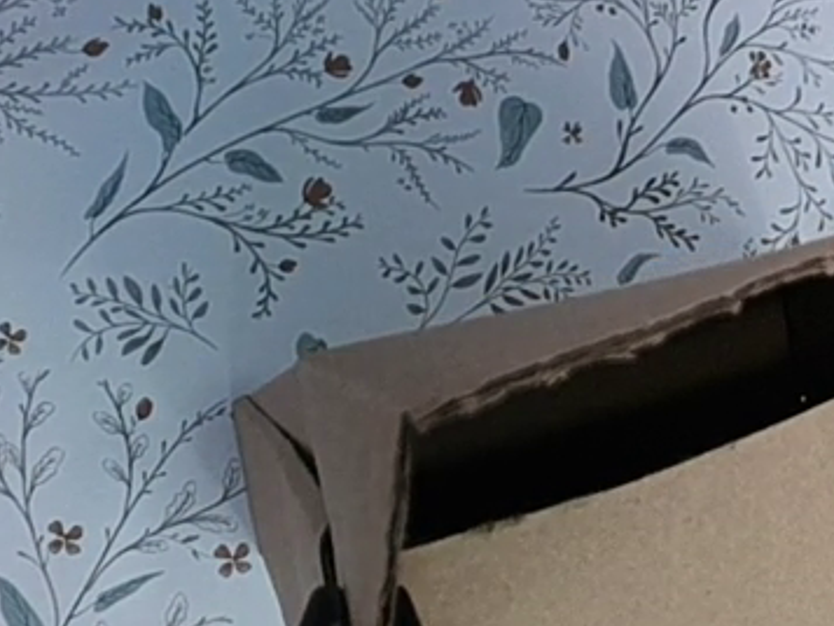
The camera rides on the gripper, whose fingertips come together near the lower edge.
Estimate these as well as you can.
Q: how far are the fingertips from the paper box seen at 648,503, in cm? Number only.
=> 5.0
